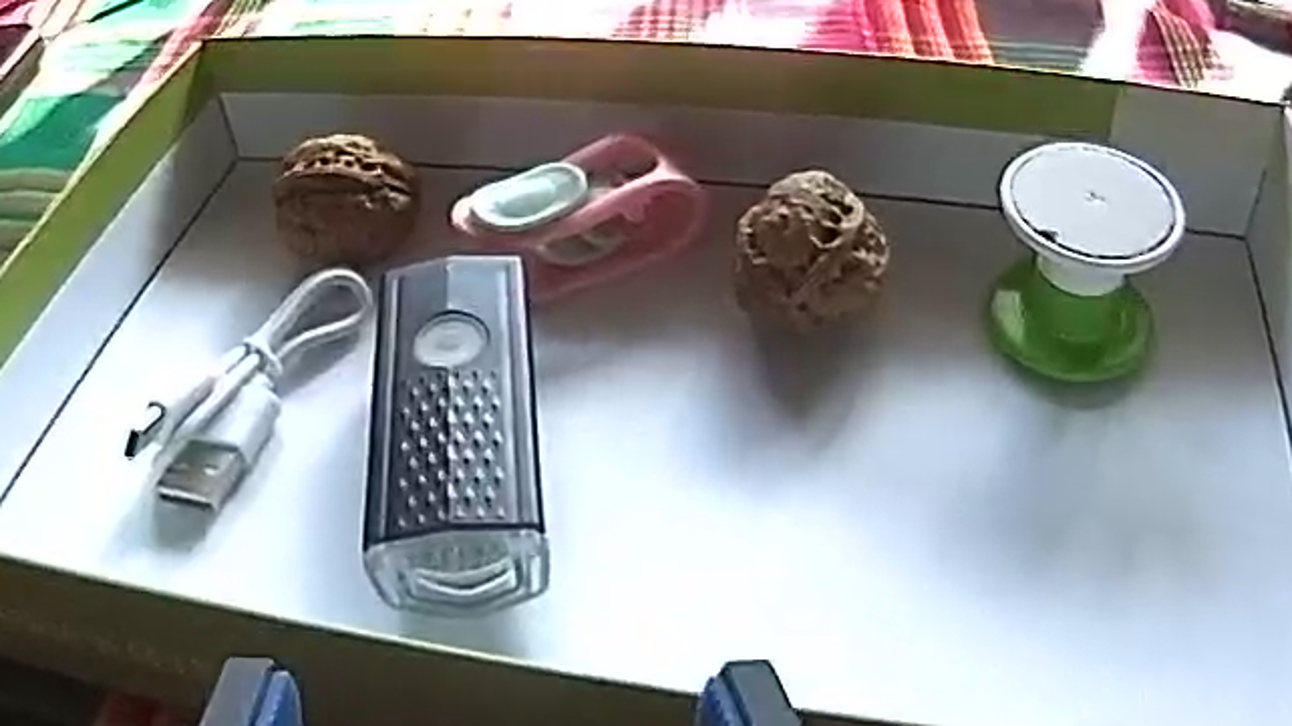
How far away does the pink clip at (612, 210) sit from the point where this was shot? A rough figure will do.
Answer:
About 23 cm
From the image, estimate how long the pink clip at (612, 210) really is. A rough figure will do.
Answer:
About 4 cm
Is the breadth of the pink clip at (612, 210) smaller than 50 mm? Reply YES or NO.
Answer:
YES
